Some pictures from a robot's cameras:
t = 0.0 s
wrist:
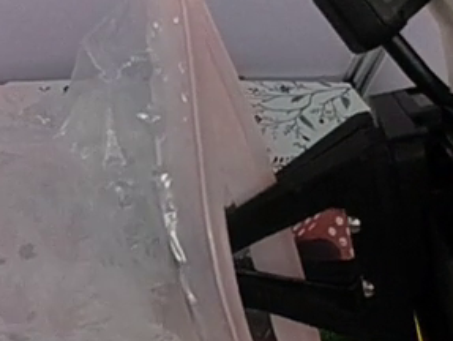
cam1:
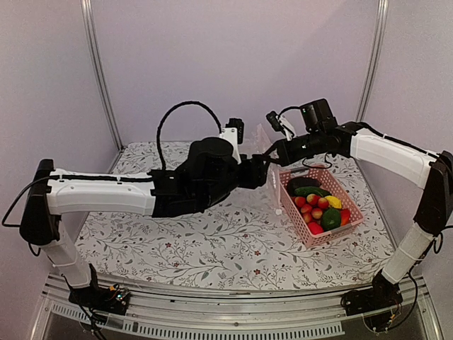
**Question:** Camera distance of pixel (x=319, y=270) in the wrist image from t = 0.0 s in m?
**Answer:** Maybe 0.180 meters.

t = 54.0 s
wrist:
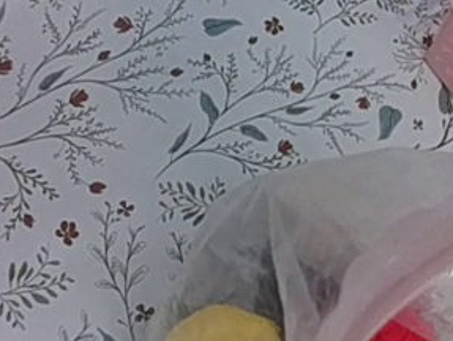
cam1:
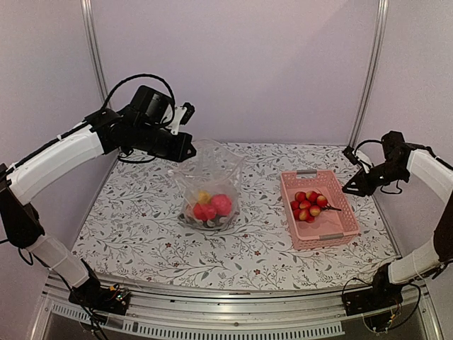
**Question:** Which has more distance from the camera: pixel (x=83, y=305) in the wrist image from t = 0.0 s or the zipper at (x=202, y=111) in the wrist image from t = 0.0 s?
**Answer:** That's pixel (x=83, y=305) in the wrist image from t = 0.0 s.

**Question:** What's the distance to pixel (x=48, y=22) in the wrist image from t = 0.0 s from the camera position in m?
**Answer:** Its depth is about 0.557 meters.

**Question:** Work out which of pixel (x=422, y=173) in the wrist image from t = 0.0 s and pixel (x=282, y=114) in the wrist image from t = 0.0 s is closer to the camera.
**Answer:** Going with pixel (x=422, y=173) in the wrist image from t = 0.0 s.

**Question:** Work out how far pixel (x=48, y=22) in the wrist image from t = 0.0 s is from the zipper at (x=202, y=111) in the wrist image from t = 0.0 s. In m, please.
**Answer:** The distance is about 0.484 meters.

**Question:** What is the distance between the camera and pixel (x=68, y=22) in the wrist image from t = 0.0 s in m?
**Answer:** The depth is 0.570 meters.

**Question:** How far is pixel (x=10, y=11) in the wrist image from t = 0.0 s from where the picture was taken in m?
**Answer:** I'd estimate 0.528 meters.

